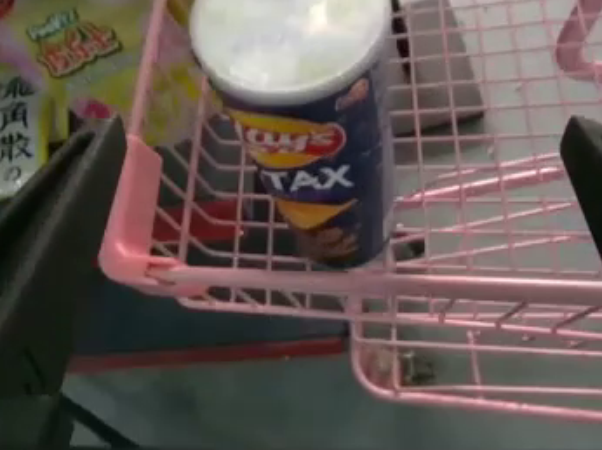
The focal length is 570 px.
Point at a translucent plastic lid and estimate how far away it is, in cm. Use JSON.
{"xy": [293, 11], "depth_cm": 18.7}
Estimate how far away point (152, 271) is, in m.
0.255
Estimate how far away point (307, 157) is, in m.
0.221
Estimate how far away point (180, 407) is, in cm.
95.9
